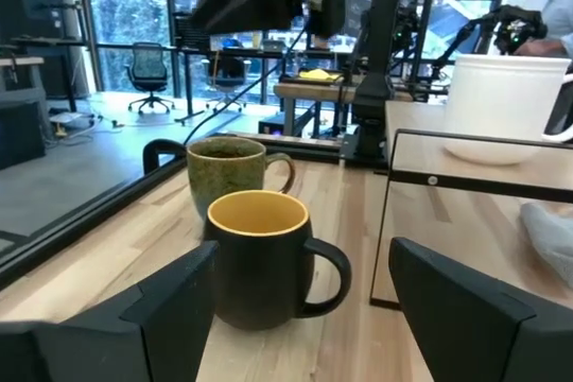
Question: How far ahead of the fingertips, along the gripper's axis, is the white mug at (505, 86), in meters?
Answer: 0.206 m

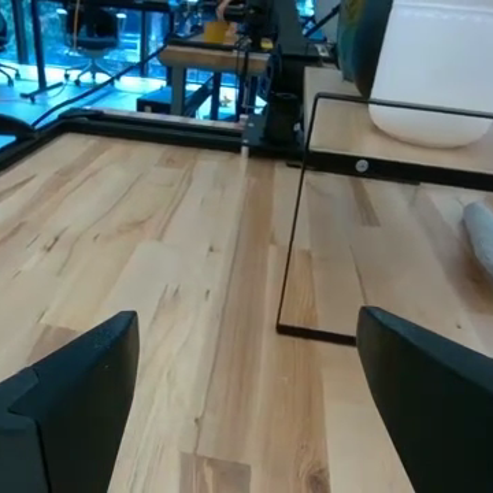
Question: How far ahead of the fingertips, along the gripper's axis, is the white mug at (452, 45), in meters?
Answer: 0.210 m

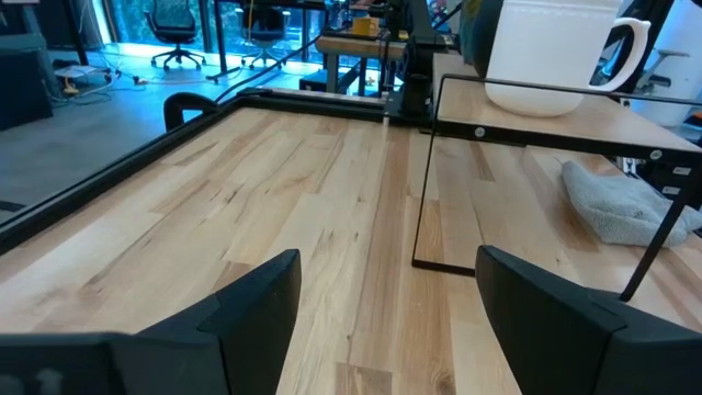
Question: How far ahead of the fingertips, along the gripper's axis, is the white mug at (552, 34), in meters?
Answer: 0.210 m

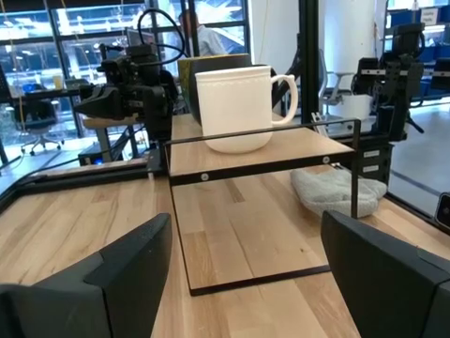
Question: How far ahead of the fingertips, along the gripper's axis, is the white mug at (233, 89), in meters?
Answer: 0.246 m

